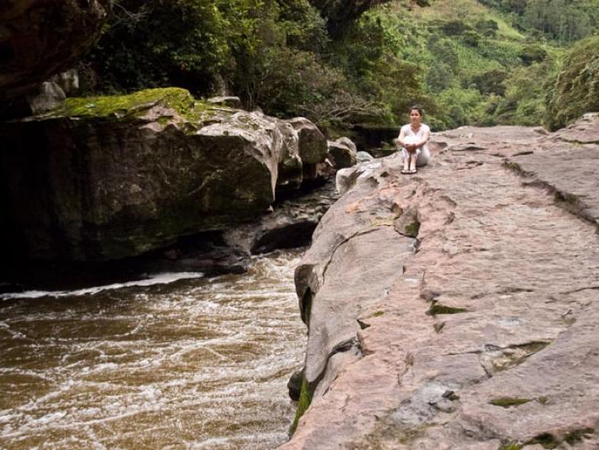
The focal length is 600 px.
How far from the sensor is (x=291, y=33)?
21.1 metres

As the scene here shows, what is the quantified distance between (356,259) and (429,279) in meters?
1.10

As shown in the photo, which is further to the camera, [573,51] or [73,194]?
[573,51]

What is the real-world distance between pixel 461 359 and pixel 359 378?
0.45 m

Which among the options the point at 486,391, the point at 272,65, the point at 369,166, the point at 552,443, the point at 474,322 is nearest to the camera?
the point at 552,443

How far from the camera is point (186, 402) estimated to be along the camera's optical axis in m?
5.63

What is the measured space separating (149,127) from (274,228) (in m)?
3.92

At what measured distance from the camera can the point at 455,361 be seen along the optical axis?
255 centimetres

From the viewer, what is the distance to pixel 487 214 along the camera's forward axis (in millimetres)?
4661

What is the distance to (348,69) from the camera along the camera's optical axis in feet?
83.6

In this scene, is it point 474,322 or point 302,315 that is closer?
point 474,322

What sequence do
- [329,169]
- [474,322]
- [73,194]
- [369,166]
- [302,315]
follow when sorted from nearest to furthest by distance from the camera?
[474,322] → [302,315] → [369,166] → [73,194] → [329,169]

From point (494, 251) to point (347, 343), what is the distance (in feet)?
4.17

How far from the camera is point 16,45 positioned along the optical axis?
7.22m

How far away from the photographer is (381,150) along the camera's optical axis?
24609 millimetres

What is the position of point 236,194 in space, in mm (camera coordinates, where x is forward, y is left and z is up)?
(10826, 1137, 538)

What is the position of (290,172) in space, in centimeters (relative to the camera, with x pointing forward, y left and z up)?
(1319, 20, 116)

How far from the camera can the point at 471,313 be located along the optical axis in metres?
3.02

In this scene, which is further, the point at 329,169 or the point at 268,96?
the point at 268,96

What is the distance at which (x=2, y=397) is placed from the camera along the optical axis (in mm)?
6003

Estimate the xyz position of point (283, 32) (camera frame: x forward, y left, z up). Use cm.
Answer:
(1964, 52, 626)

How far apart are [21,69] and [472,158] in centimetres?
580

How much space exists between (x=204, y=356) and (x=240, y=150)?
4.56m
